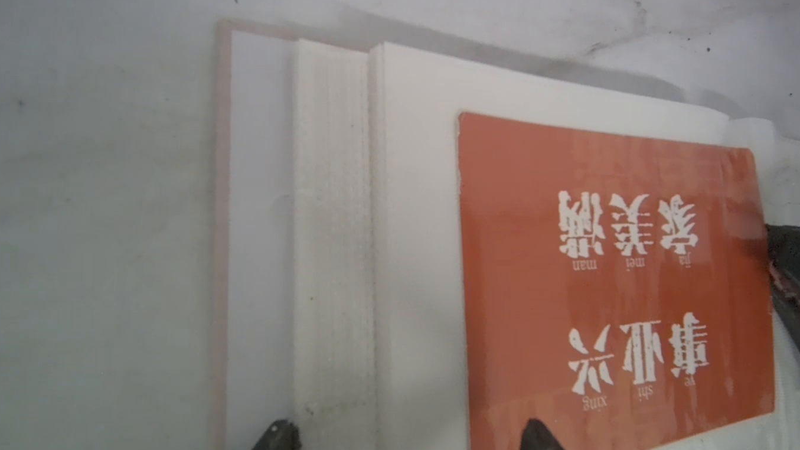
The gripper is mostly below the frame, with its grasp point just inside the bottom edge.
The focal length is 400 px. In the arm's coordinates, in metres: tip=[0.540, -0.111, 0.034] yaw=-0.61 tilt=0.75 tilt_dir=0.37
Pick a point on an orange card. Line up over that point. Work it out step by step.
Orange card: at (616, 251)
Spot straight below the gripper: (394, 433)
Offset right in the picture ≈ 0.079 m
Offset up in the picture ≈ 0.043 m
Picture right, in the arm's axes = (cos(yaw), sin(yaw)) = (cos(-0.61), sin(-0.61)) = (0.820, -0.573)
Picture up, in the arm's axes = (-sin(yaw), cos(yaw)) = (0.573, 0.820)
Move = offset right · picture right + offset up · picture up = 0.079 · (0.820, -0.573) + 0.043 · (0.573, 0.820) = (0.089, -0.010) m
Target = tip + move = (0.540, -0.111) + (0.089, -0.010) = (0.629, -0.121) m
Length of the move = √(0.089² + (-0.010)²) = 0.090 m
Lined up already (within 0.02 m)? 0.090 ≥ 0.02, so no
